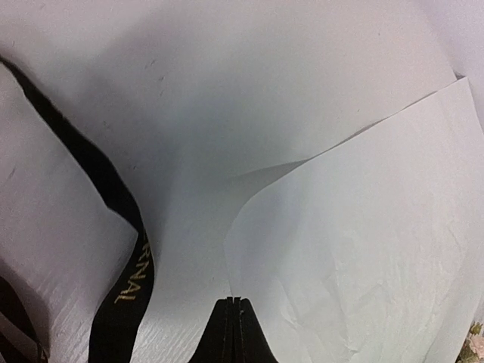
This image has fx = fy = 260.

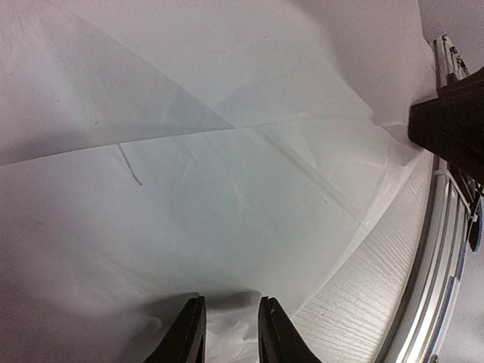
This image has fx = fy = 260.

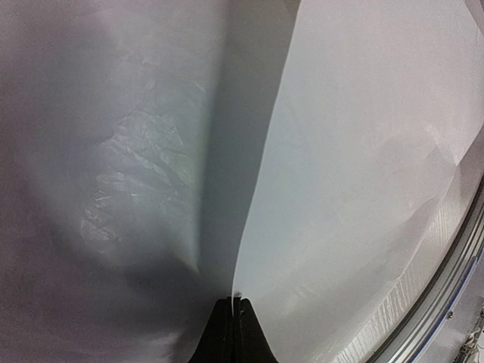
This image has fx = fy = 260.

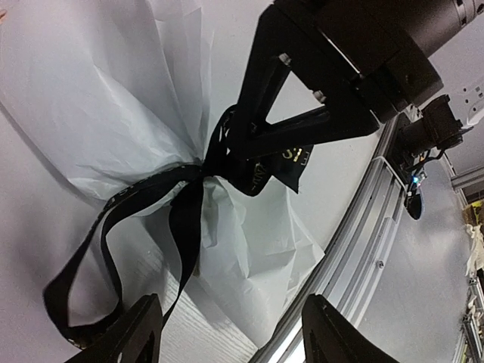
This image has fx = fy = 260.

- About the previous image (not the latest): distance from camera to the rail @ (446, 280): 180 millimetres
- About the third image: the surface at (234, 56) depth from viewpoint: 85 millimetres
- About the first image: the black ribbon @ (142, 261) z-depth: 117 millimetres
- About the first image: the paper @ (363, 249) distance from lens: 177 millimetres
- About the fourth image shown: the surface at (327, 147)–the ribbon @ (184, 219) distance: 252 millimetres
